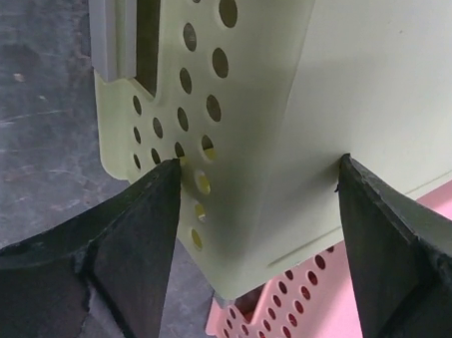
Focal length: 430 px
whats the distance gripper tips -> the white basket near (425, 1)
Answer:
approx. 7.5 cm
